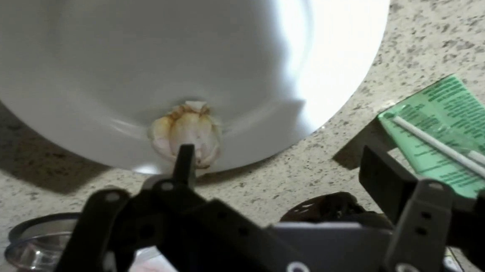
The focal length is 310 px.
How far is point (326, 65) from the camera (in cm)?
19.7
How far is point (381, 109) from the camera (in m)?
0.256
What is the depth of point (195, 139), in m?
0.203
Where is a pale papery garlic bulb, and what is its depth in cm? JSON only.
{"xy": [188, 130], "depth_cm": 20.5}
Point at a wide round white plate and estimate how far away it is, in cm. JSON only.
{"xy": [183, 46], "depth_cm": 18.1}
